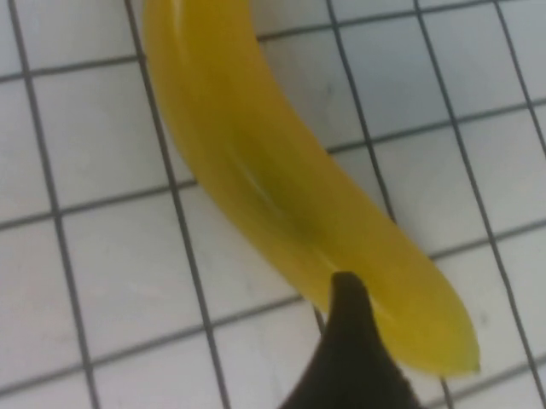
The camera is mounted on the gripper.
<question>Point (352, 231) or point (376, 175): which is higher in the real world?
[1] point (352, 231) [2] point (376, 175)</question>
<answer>1</answer>
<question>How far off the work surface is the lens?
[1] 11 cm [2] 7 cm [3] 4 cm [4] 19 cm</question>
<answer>4</answer>
